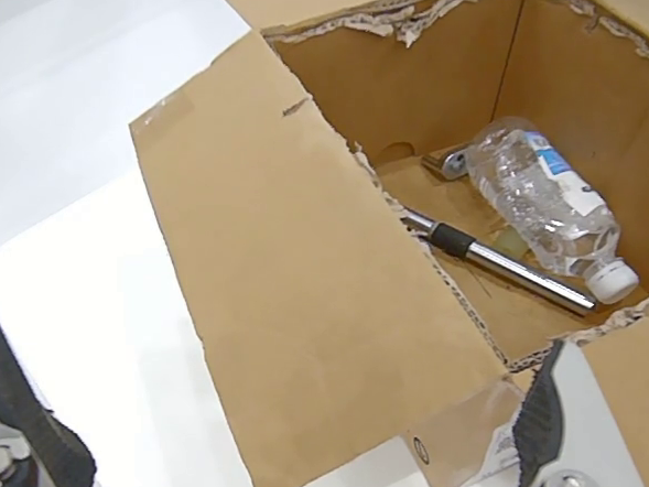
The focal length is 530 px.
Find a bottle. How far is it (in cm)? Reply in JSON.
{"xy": [519, 174], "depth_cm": 42.9}
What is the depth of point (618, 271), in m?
0.385
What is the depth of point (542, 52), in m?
0.421
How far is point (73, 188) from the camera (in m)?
1.471
